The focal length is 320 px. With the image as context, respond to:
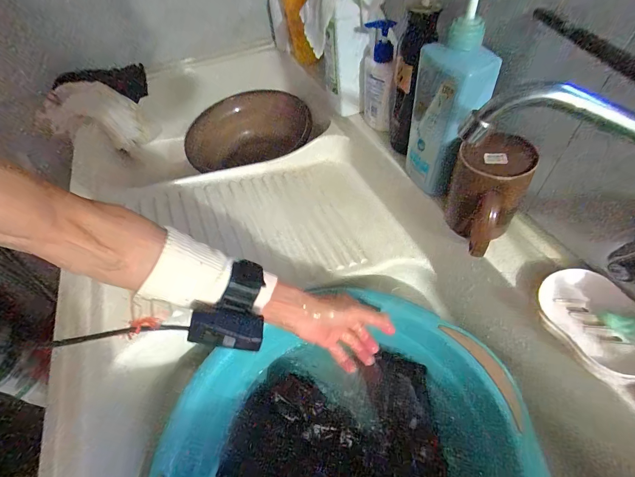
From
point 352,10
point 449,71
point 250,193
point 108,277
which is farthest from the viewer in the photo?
point 250,193

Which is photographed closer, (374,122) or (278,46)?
(374,122)

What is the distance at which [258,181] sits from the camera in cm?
64.0

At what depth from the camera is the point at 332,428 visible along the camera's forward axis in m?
0.417

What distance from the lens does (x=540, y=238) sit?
0.392 meters

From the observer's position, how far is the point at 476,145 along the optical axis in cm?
38.3

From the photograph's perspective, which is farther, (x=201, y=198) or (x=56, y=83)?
(x=56, y=83)

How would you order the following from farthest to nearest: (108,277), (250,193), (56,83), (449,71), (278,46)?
(278,46)
(56,83)
(250,193)
(449,71)
(108,277)

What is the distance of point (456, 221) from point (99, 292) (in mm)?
477

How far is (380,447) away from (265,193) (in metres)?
0.453

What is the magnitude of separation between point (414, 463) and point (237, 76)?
42.72 inches

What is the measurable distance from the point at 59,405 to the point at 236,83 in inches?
38.84

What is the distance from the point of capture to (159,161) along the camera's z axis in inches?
31.29

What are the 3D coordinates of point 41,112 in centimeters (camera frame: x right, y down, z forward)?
(-60.9, -27.8, 71.6)

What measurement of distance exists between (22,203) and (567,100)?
38.2 cm

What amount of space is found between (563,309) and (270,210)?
17.97 inches

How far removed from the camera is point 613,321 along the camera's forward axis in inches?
12.51

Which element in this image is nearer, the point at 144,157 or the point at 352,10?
the point at 352,10

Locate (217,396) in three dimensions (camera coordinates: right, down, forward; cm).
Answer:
(-12.5, 19.8, 41.1)

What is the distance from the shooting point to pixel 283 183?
0.654m

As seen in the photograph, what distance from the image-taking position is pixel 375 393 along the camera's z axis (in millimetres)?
438

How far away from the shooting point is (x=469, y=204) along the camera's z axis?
0.415m

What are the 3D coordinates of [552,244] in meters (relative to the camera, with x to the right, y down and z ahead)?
(0.287, 0.007, 0.383)
